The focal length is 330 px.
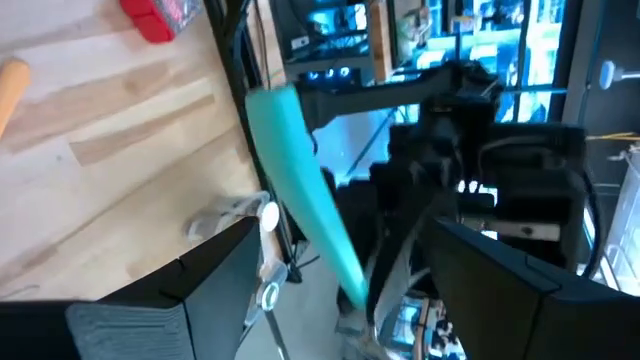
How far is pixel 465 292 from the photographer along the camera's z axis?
8.2 cm

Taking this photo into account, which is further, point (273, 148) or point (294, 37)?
point (294, 37)

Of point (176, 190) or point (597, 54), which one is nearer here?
point (176, 190)

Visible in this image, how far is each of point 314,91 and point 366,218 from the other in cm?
40.9

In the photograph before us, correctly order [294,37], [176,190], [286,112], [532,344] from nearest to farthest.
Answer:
[532,344], [286,112], [176,190], [294,37]

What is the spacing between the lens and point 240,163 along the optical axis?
0.620m

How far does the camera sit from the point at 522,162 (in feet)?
0.771

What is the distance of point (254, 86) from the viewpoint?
0.617 m

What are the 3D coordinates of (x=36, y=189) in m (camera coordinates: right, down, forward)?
(-0.290, 0.011, 0.332)

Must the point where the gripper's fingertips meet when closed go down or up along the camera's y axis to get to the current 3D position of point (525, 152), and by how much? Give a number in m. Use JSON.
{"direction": "up", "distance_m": 0.037}

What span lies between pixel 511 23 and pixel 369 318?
3.918 m

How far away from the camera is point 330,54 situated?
2.117 meters

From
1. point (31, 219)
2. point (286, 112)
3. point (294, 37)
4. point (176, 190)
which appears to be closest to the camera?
point (286, 112)

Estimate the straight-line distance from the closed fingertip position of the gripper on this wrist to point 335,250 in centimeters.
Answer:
2.1

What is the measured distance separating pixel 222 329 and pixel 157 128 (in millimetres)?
444

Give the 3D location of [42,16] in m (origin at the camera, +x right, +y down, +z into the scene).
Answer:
(-0.280, -0.165, 0.329)

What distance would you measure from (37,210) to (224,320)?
37.3 centimetres

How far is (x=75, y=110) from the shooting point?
36.0cm

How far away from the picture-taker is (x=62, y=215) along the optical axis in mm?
355

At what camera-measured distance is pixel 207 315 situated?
2.62 inches

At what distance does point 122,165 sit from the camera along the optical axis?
413 mm

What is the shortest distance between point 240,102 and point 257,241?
53.5 cm

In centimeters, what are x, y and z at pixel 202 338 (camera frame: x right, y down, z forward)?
(-2.3, 3.2, 6.5)

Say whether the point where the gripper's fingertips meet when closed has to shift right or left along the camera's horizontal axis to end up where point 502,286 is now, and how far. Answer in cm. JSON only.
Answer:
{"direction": "right", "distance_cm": 2.9}

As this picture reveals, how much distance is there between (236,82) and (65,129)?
11.18 inches

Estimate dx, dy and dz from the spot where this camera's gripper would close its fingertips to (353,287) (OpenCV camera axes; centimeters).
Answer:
(0.5, 2.9, 3.2)

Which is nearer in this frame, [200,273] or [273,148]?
[200,273]
